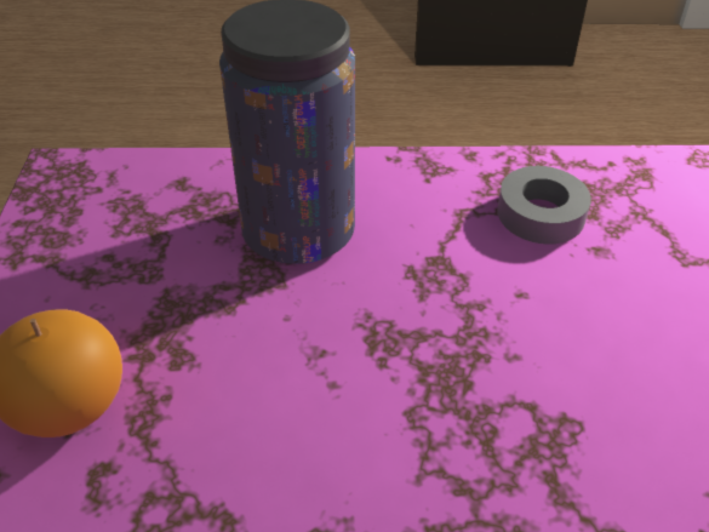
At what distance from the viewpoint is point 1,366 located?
370 millimetres

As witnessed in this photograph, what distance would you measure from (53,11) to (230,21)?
2078 millimetres

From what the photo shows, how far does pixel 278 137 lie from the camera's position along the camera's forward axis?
41.7 cm

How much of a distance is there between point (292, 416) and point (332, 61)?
18.8cm

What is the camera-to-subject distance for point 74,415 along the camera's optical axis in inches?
14.84

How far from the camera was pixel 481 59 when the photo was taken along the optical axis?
6.666 ft

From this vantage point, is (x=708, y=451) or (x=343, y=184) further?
(x=343, y=184)

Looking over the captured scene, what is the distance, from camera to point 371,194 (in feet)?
1.778

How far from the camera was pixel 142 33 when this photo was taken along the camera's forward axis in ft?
7.066

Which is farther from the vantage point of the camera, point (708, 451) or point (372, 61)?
point (372, 61)

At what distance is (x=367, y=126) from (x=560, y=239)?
138.0 centimetres

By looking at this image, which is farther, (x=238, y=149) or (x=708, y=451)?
(x=238, y=149)

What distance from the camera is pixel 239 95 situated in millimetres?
408

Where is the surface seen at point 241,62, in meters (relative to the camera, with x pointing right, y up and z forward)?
(-0.058, 0.105, 0.396)

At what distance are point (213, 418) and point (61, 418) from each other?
2.94 inches

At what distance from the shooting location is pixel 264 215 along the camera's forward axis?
461mm

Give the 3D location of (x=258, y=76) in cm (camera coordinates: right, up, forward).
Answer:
(-4.9, 9.7, 39.6)
